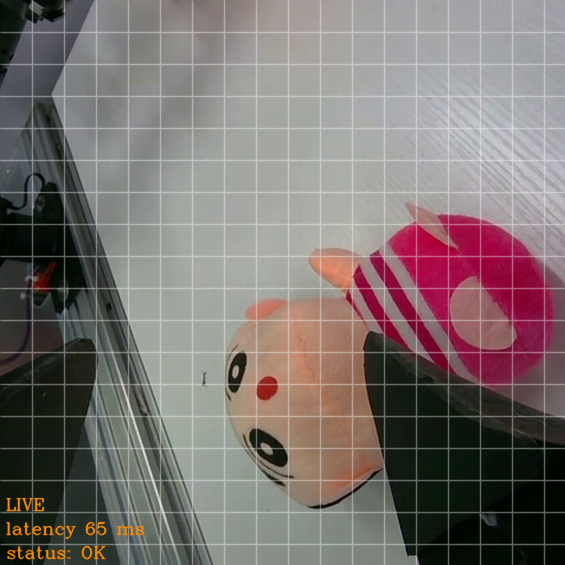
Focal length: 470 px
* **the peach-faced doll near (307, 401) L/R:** right
